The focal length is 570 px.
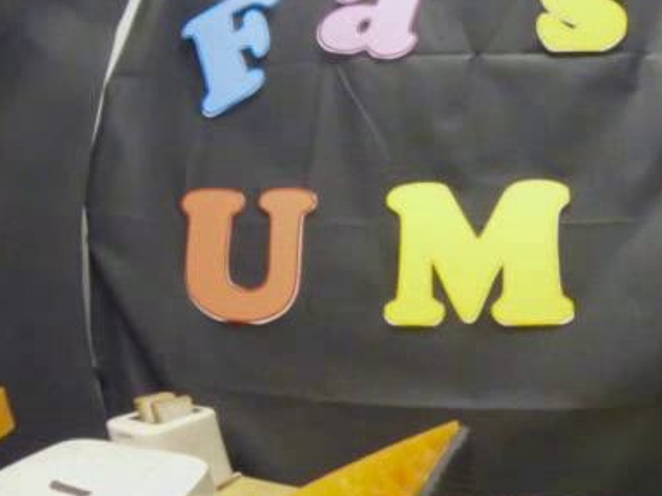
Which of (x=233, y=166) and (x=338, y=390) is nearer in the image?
(x=338, y=390)

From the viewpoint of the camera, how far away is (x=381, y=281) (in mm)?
1027

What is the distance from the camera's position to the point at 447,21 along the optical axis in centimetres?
103.5

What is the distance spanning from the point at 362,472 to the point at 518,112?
3.161ft

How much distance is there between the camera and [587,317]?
2.847 feet

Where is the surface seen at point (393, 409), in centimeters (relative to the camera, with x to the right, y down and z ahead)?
(9.5, 33.0, 98.1)

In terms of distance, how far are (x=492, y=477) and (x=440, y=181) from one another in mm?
622

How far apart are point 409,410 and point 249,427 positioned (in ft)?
1.141

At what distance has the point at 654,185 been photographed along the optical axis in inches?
33.19

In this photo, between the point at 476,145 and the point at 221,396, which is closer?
the point at 476,145

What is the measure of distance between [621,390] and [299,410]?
0.604 metres

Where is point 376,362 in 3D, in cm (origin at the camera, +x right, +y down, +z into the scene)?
(7.4, 23.6, 101.0)

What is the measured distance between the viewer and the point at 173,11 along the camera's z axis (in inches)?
49.24

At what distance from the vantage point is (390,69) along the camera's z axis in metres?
1.062

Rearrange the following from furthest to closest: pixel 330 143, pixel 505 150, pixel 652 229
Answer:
1. pixel 330 143
2. pixel 505 150
3. pixel 652 229

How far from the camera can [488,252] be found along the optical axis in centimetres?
95.7

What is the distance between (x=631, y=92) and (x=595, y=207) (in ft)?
0.884

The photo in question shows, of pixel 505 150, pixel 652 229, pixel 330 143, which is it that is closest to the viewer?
pixel 652 229

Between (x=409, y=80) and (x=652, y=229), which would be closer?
(x=652, y=229)

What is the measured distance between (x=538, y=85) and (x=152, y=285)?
3.029 ft

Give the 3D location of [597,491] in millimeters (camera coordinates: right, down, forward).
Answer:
(418, 508, 821)

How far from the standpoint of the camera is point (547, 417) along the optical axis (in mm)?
867

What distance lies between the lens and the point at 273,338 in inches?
42.56
